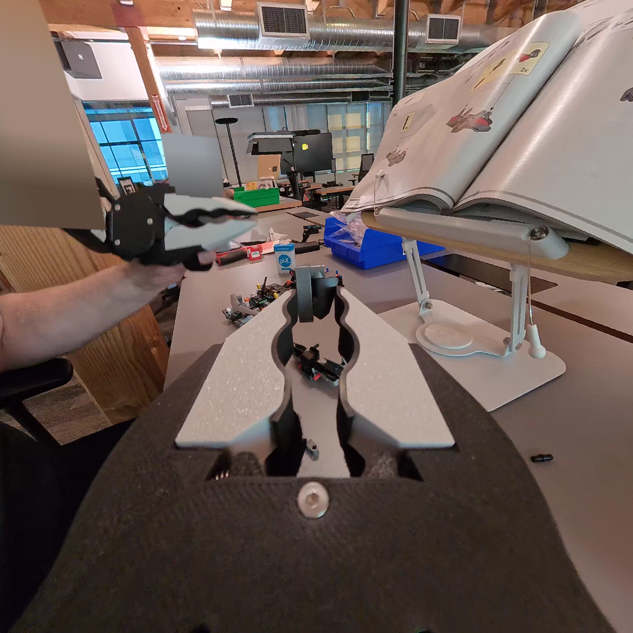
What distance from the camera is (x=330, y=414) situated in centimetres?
29.0

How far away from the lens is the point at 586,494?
0.203 m

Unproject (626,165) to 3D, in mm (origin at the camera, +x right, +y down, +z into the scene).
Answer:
(201, -98, 172)

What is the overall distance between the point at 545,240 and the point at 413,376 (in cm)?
19.8

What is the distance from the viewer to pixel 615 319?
0.388 metres

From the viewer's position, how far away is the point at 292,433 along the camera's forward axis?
0.897 ft

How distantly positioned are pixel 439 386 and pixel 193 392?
0.234 feet

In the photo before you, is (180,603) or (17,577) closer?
(180,603)

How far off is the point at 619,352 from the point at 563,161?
0.289m

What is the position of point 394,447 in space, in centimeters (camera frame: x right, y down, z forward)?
(1.9, 3.1, 6.3)

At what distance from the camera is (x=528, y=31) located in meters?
0.256

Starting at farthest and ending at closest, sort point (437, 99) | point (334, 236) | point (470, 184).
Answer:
point (334, 236) → point (437, 99) → point (470, 184)

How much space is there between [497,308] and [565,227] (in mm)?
290

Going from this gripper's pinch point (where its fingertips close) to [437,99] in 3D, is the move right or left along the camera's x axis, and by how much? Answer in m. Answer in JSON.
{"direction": "right", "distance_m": 0.161}

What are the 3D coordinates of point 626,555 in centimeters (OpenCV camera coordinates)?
(20.1, 15.4, 17.2)

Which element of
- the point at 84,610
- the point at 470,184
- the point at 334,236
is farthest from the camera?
the point at 334,236

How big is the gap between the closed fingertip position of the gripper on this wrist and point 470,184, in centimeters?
22.2

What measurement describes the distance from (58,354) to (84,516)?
471mm

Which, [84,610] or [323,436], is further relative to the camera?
[323,436]

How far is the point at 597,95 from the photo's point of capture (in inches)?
7.82

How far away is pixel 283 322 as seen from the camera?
0.342 ft

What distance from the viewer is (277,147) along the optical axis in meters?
1.776

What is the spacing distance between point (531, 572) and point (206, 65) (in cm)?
703.7

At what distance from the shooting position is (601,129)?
18.7 cm

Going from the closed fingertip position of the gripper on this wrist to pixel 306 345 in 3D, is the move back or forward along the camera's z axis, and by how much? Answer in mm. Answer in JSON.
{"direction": "forward", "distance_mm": 256}

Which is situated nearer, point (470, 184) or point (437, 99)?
point (470, 184)

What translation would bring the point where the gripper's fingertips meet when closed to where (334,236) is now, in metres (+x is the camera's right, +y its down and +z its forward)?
(0.052, -0.221, 0.634)
